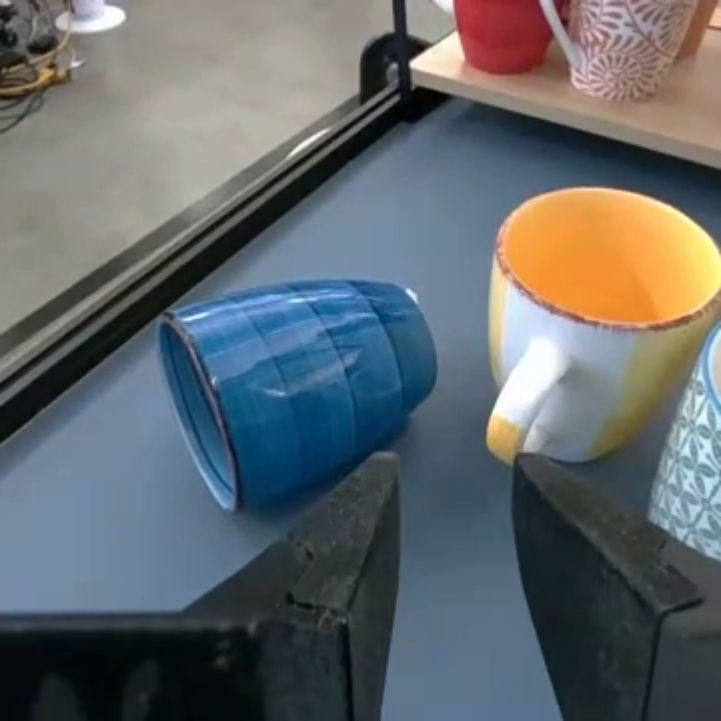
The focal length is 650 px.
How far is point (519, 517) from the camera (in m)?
0.098
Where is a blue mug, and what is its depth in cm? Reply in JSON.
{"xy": [297, 359], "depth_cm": 24.0}
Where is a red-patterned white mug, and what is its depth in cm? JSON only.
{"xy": [621, 43], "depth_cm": 41.9}
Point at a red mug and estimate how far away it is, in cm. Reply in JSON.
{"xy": [505, 37], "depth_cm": 46.0}
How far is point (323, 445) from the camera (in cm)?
25.0
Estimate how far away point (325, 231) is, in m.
0.425
